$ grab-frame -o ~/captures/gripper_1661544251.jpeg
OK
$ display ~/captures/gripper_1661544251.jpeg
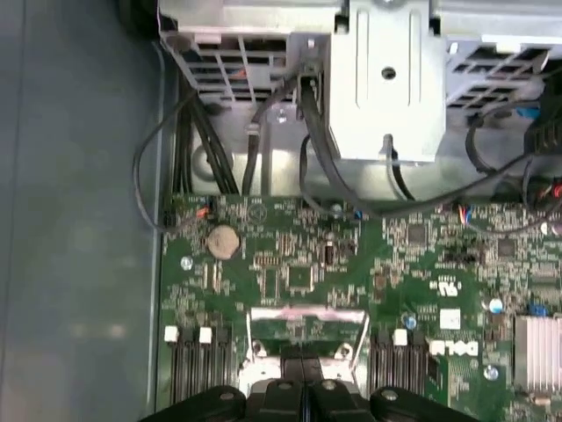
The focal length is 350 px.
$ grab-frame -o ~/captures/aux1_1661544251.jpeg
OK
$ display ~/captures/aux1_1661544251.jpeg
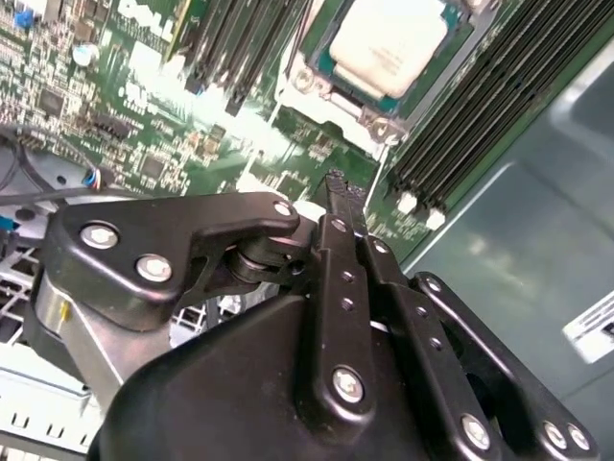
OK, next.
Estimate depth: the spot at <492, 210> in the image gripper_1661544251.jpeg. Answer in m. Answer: about 0.222m
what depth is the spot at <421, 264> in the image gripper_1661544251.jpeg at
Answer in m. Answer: about 0.221m
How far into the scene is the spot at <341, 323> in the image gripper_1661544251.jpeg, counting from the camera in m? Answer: about 0.211m
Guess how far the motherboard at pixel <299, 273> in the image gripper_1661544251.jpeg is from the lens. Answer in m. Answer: about 0.221m
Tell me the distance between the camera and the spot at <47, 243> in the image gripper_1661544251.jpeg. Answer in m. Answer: about 0.115m
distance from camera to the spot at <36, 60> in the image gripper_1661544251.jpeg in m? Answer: about 0.106m
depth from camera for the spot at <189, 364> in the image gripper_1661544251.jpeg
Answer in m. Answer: about 0.215m
